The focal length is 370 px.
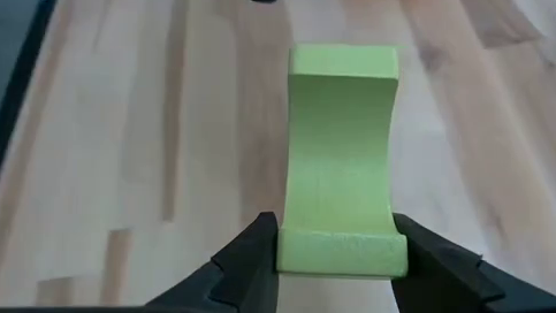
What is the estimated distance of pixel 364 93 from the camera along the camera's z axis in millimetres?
98

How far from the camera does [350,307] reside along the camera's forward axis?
0.620 feet

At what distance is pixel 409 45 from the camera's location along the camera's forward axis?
267mm

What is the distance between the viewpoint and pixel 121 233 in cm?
24.1

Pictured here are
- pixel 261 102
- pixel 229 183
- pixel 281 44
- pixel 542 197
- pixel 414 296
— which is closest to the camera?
pixel 414 296

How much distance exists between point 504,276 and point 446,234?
14.1cm

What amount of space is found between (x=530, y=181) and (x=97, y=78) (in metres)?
0.32

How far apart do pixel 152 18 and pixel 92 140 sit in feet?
0.42

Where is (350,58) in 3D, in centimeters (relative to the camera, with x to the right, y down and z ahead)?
(1.9, -2.6, 9.8)

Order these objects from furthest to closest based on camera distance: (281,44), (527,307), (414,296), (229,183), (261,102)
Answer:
1. (281,44)
2. (261,102)
3. (229,183)
4. (414,296)
5. (527,307)

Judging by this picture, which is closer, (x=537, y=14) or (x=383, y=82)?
(x=383, y=82)

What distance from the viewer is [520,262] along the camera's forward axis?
0.18 m

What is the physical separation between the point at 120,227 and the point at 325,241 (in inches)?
7.69

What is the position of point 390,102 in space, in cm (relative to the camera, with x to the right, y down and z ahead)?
(3.0, -1.4, 9.9)

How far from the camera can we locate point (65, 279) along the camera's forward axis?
233 mm

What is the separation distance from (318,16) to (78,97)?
20.4 centimetres

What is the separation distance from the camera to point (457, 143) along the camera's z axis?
0.725 feet

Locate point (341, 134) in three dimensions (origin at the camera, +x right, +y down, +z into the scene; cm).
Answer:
(1.8, -0.6, 10.5)

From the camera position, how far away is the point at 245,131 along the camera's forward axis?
0.851ft

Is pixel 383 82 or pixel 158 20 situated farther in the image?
pixel 158 20

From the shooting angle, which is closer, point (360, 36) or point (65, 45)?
point (360, 36)

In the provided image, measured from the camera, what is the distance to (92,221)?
25.0cm

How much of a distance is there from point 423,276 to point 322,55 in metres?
0.06
